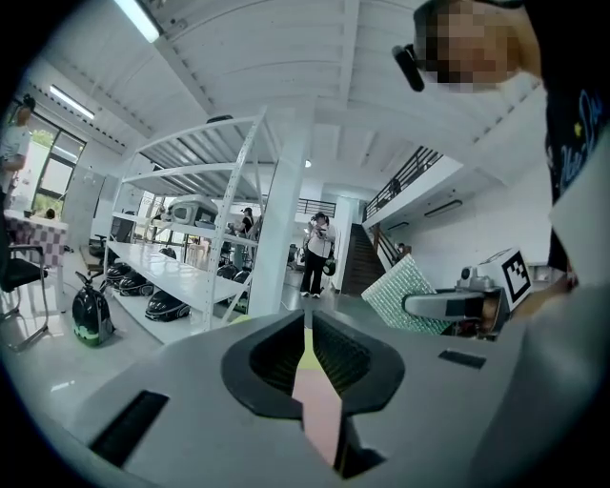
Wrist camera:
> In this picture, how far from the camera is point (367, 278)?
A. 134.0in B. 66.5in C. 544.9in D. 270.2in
A. 134.0in
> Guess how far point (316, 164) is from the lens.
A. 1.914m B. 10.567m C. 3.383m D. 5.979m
D. 5.979m
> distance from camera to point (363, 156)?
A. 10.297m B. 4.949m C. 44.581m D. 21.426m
B. 4.949m
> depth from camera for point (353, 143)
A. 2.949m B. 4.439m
B. 4.439m
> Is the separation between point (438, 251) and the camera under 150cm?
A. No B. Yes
A. No
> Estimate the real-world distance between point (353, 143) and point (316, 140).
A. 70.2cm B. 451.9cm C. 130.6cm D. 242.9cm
C. 130.6cm
